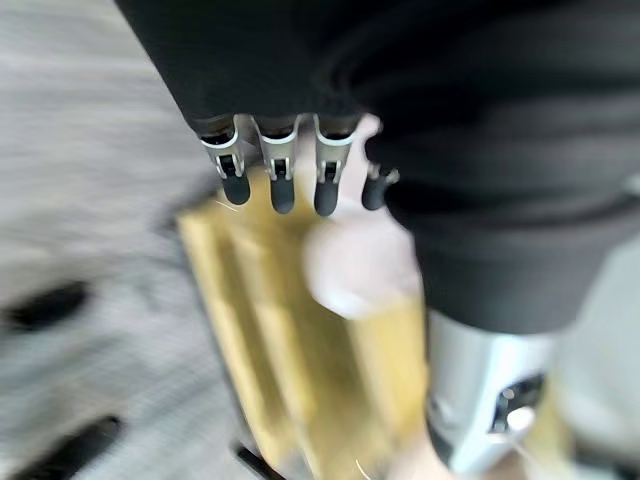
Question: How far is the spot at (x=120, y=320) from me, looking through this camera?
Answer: 56.8 cm

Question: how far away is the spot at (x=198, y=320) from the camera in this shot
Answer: 66.0 cm

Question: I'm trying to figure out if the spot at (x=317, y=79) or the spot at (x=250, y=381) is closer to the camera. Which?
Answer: the spot at (x=317, y=79)

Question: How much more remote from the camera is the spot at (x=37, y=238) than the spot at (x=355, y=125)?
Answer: 38.7 cm

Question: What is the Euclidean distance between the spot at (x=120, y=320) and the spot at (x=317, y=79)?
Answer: 64.5 cm

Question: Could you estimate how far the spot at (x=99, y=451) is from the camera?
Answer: 52.2 cm

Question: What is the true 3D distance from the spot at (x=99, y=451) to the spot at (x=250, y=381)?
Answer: 26.3 cm

